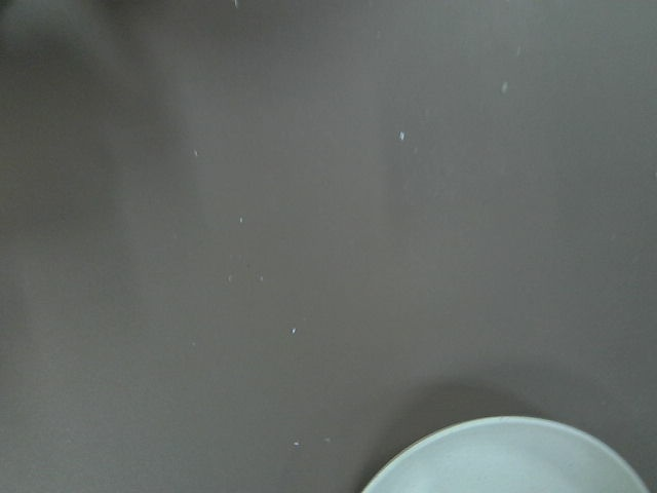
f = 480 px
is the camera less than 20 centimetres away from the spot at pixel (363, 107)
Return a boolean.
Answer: false
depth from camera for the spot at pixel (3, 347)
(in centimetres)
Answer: 25.5
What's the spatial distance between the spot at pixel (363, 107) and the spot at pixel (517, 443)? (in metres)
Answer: 0.214
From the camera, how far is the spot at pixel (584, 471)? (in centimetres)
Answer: 27.7
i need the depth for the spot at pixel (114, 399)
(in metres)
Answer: 0.262
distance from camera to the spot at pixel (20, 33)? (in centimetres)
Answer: 25.7
